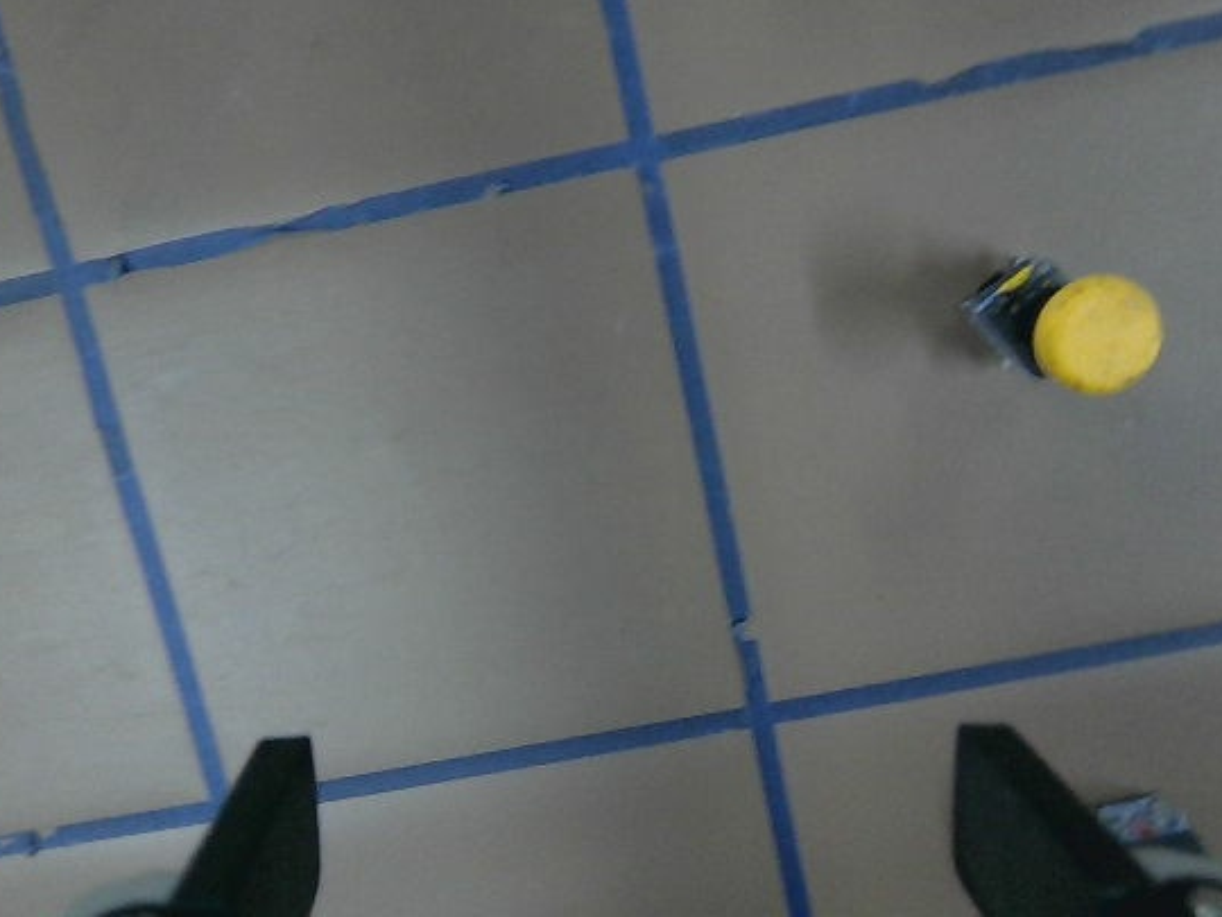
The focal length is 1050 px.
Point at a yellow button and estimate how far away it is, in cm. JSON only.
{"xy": [1100, 329], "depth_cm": 33.3}
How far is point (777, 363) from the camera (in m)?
0.419
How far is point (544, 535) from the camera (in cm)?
43.7
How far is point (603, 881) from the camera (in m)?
0.465
